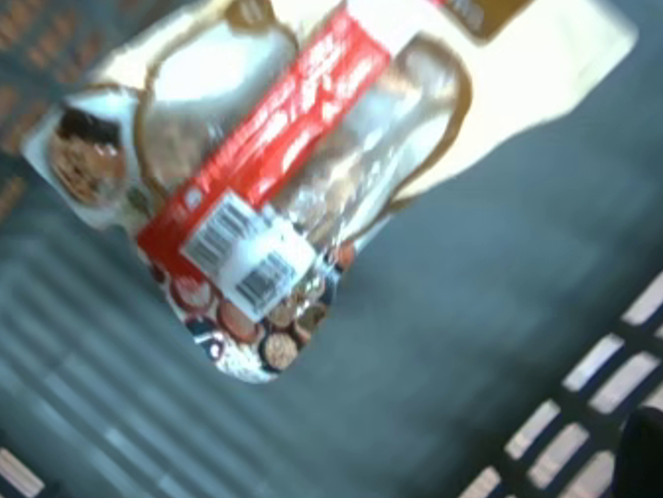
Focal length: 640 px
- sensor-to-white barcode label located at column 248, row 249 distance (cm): 25.6
